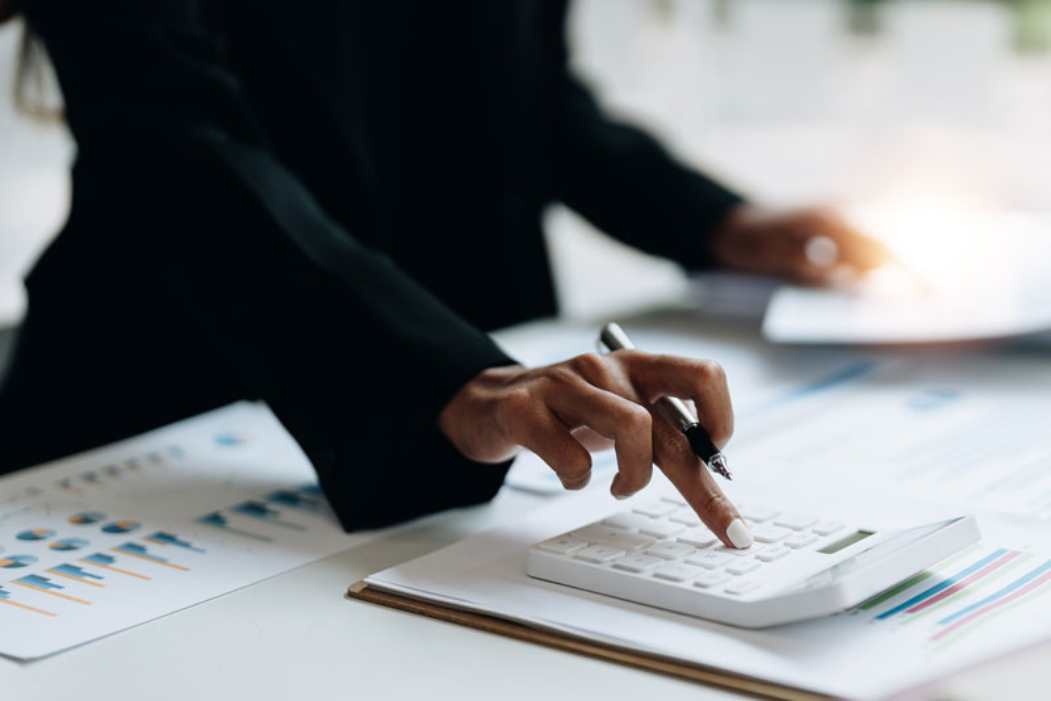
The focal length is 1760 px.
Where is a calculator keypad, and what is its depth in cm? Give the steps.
Position in the image: (691, 545)
Edges: (536, 548), (844, 527)
Span in pixels = √((844 − 536)² + (548 − 527)²) = 309 px
True span ≈ 12.6 cm
Depth = focal length × true span ÷ span in pixels = 1760 × 12.6 ÷ 309 = 71.8 cm
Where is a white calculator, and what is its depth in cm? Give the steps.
Position in the image: (744, 576)
Edges: (527, 565), (976, 537)
Span in pixels = √((976 − 527)² + (565 − 537)²) = 450 px
True span ≈ 17.8 cm
Depth = focal length × true span ÷ span in pixels = 1760 × 17.8 ÷ 450 = 69.6 cm
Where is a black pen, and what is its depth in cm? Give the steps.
Position in the image: (674, 410)
Edges: (604, 327), (731, 478)
Span in pixels = √((731 − 604)² + (478 − 327)²) = 197 px
True span ≈ 8.6 cm
Depth = focal length × true span ÷ span in pixels = 1760 × 8.6 ÷ 197 = 76.8 cm
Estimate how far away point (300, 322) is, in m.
0.853
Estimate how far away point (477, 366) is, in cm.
82.3
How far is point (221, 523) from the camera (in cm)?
81.3
